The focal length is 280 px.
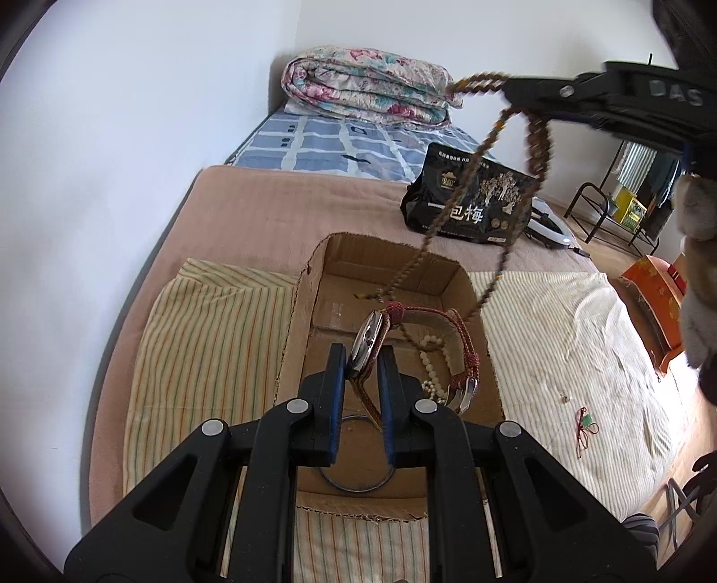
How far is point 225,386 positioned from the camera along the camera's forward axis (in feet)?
0.70

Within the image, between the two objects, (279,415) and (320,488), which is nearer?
(279,415)

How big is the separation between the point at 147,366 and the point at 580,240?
222.0 cm

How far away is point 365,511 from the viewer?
0.13 meters

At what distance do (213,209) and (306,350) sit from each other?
0.28 meters

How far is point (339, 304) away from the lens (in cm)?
30.1

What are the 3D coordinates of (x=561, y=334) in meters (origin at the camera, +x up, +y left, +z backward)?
(-0.082, -0.319, -0.347)

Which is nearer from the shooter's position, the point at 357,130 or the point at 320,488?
the point at 320,488

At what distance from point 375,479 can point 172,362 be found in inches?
8.37

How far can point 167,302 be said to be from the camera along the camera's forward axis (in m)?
0.26

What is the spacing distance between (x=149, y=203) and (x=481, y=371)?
0.45 meters

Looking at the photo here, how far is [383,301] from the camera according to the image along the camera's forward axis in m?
0.32

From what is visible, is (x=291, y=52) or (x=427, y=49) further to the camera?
(x=427, y=49)

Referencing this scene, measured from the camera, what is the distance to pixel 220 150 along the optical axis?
527 millimetres

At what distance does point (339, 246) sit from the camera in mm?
306

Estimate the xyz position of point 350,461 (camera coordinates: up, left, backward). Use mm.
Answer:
(-147, 7, -193)

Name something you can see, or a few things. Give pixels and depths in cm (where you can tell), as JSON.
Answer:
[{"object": "thin metal ring", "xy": [359, 487]}, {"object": "brown beads", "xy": [537, 150], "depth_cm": 10.9}, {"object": "folded floral quilt", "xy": [368, 85], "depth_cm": 88.0}, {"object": "open cardboard box", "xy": [314, 287]}, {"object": "wristwatch", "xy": [369, 342], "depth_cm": 11.2}, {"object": "red-corded charm", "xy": [587, 424]}]

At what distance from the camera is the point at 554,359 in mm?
310
